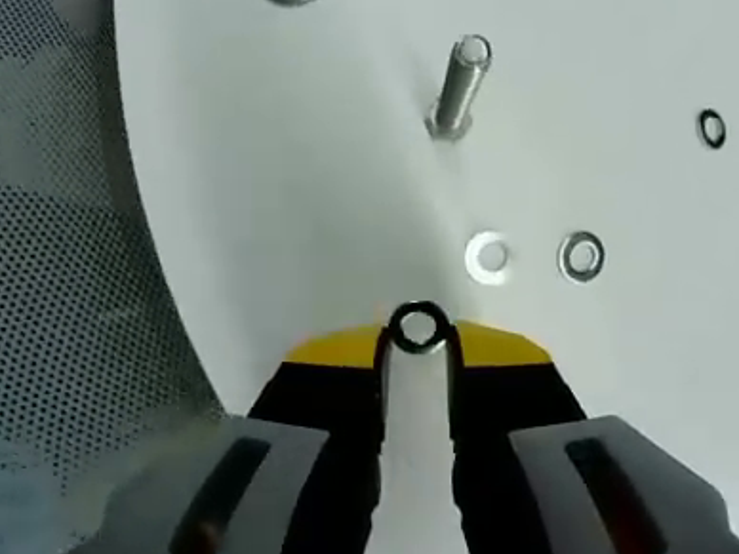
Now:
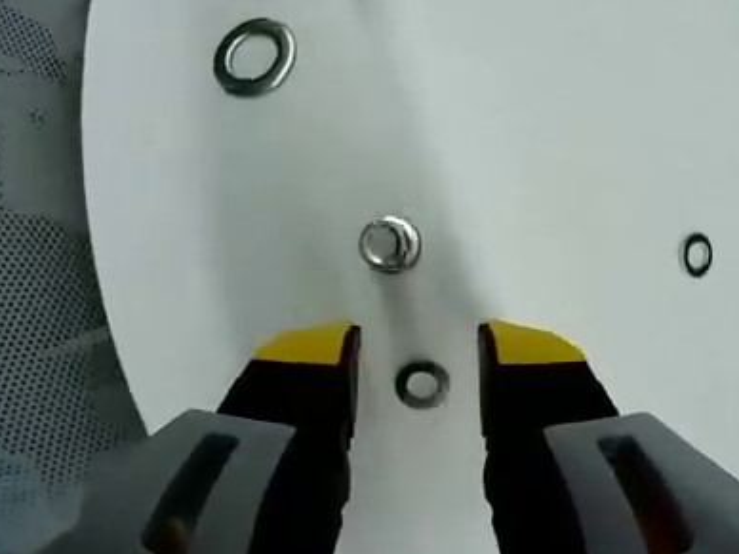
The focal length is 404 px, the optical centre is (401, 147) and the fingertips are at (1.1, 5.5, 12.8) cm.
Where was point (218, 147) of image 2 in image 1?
[267, 51]
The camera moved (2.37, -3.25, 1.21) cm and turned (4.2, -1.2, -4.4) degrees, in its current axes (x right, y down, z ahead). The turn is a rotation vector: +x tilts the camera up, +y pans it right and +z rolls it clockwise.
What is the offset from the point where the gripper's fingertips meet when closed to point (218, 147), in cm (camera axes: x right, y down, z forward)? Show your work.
Match in image 1: (267, 51)
Lens distortion: too large to triangulate
Depth by eye ≈ 15.0 cm
Right of the camera ≈ -7.4 cm
Down from the camera ≈ 0.0 cm
Offset = (right, down, depth) - fingertips = (-7.4, 0.0, 15.0) - (1.1, 5.5, 12.8) = (-8.5, -5.5, 2.2) cm
Between the fingers? no
